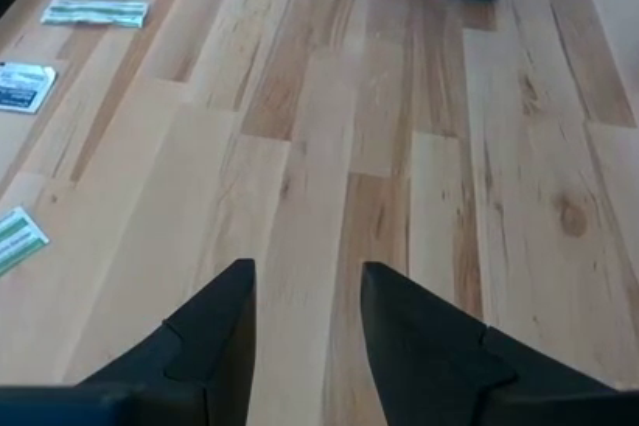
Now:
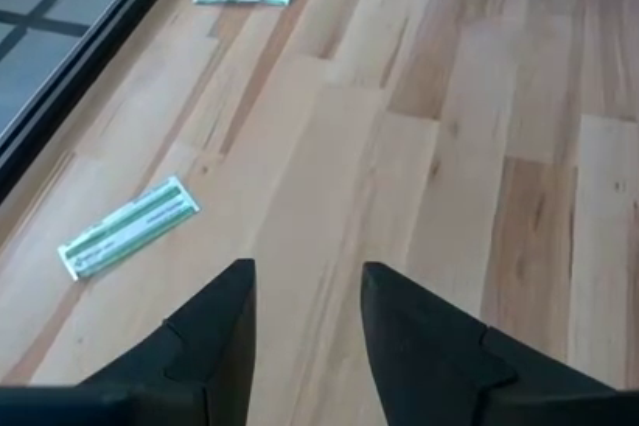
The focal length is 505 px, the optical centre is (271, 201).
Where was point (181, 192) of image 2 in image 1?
[28, 223]
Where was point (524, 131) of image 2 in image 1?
[365, 148]
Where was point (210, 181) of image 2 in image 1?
[60, 210]
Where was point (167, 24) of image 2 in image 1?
[11, 44]
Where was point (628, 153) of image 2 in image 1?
[451, 165]
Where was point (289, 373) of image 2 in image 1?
hidden
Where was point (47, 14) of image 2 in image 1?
out of view
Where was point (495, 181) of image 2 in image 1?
[340, 196]
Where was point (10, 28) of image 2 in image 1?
out of view
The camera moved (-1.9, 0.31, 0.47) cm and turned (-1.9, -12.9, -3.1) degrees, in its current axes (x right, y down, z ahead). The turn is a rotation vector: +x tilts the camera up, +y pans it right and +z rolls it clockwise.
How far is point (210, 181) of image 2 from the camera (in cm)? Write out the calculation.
In image 1: (60, 210)
Lens distortion: small
Corrected for the turn = (60, 210) rotated by (1.9, 12.9, 3.1) degrees = (184, 185)
Parallax in x = 184 − 210 = -26 px
Pixels from centre = 184 − 271 = -87 px
Depth = (focal length × move right − pixels from centre × move ahead) ÷ parallax = (505 × (-1.9) − (-87) × 0.47) ÷ (-26) = (-959.5 − (-40.89)) ÷ (-26) = -918.61 ÷ (-26) = 35.3 cm
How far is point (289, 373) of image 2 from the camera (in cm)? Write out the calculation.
In image 1: hidden, so can't triangulate
Estimated depth ≈ 26.7 cm
